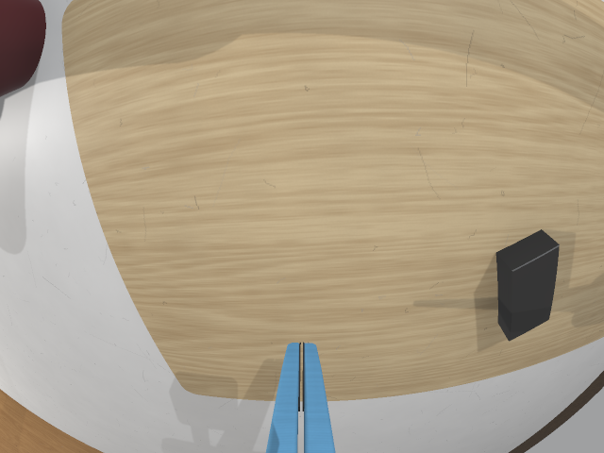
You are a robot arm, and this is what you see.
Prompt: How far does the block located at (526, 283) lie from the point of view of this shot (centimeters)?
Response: 13.2 centimeters

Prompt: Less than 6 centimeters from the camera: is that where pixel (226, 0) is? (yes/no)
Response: no

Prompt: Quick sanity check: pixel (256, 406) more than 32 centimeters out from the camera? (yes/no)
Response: no

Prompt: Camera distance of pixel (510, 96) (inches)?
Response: 4.2 inches

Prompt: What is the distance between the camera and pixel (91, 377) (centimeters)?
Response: 25.2 centimeters

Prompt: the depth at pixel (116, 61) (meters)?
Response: 0.106 meters

